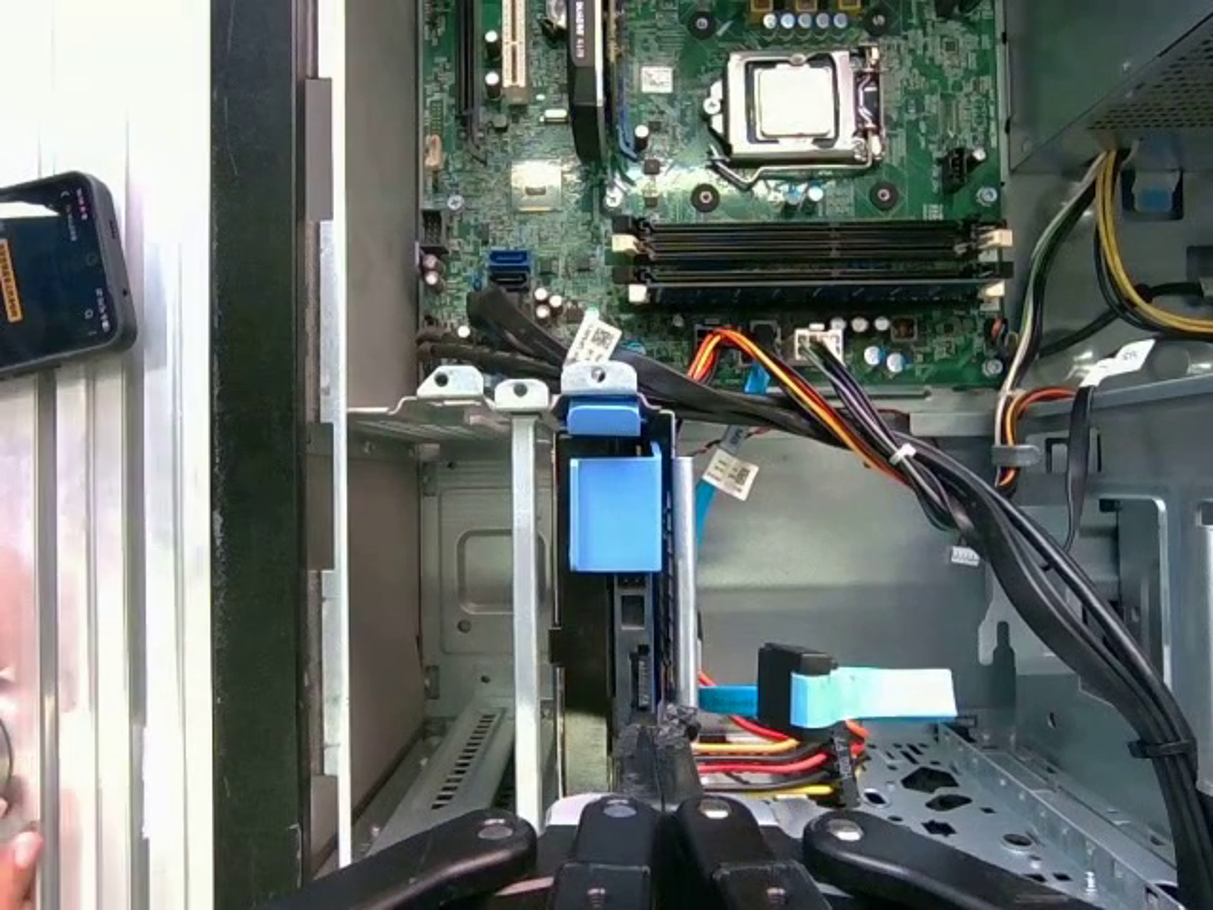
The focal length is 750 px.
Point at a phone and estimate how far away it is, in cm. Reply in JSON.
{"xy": [59, 266], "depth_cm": 32.0}
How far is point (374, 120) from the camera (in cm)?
25.4
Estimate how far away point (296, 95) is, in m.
0.16
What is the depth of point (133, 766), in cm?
33.1
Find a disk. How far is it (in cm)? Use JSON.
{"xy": [616, 567], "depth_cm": 17.2}
